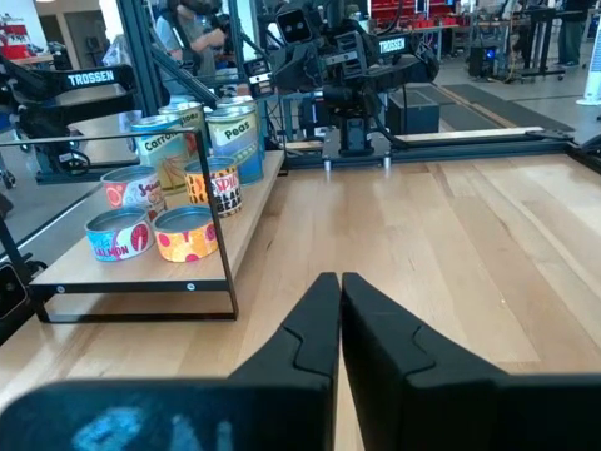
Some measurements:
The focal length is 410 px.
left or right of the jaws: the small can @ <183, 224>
left
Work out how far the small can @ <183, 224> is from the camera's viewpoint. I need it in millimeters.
402 millimeters
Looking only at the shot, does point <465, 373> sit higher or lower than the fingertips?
lower
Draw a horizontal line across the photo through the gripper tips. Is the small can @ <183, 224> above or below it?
above
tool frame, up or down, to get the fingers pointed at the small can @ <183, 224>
down
